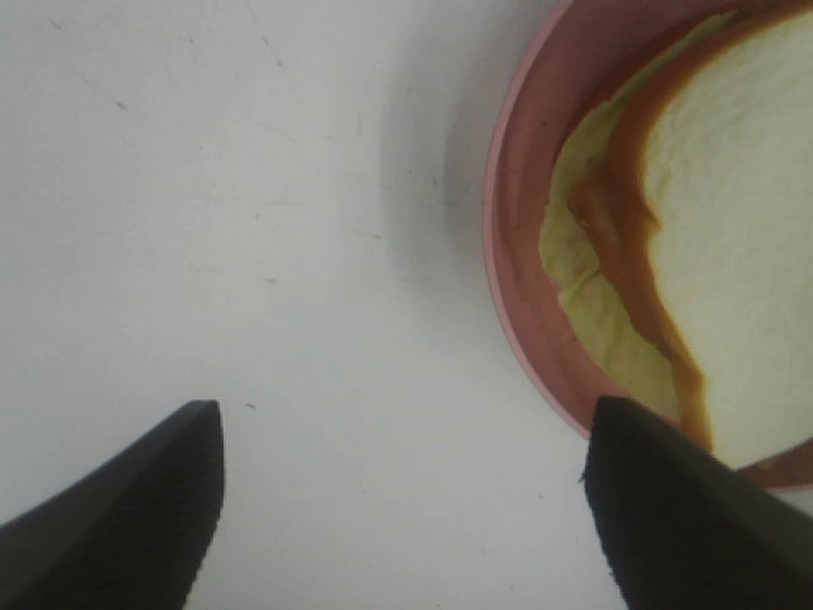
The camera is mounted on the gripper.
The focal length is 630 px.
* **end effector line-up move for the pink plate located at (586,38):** right: 6.3 cm, up: 7.2 cm
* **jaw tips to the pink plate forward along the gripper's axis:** 12.8 cm
